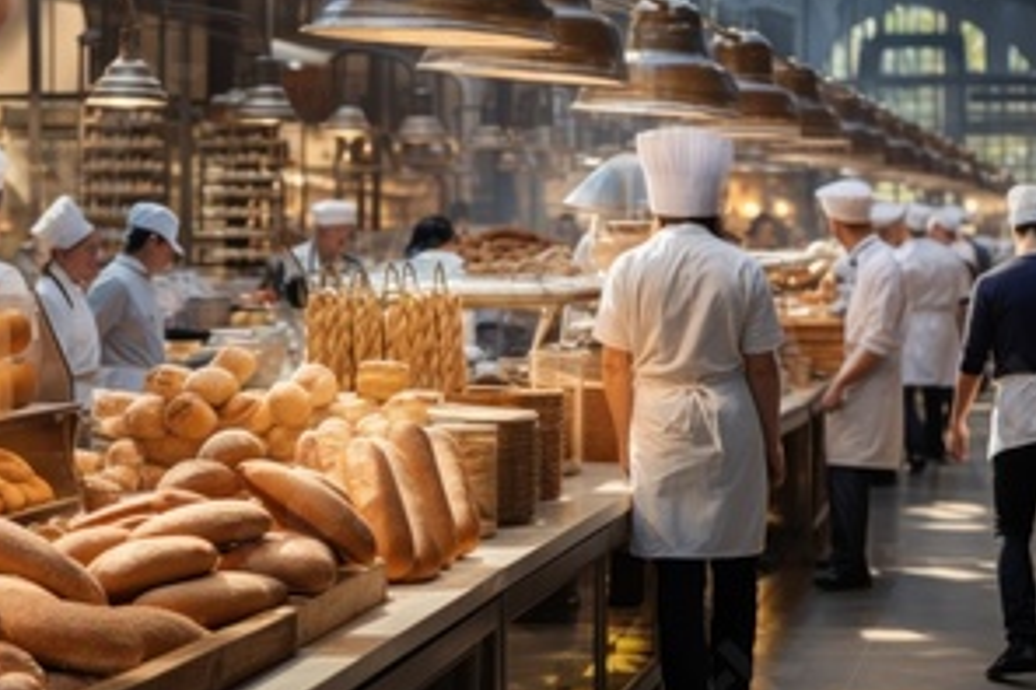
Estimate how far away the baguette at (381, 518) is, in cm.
459.0
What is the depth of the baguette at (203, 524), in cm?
392.4
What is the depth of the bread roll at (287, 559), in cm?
395.7
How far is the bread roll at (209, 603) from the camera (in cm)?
364.4
